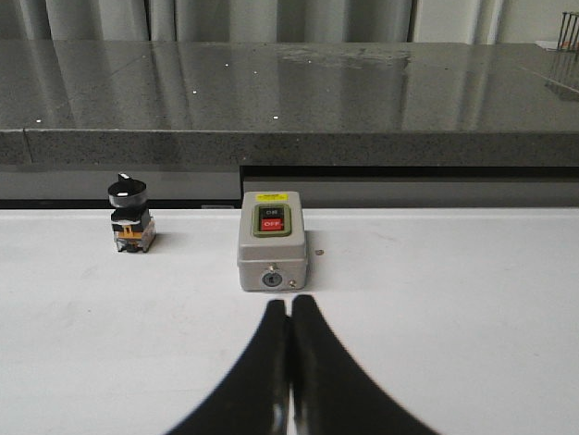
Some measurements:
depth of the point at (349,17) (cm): 106.0
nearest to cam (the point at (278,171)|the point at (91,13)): point at (278,171)
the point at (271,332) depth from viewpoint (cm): 9.2
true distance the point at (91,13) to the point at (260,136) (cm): 80.1
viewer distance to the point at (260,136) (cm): 48.1
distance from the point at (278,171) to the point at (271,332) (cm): 43.8
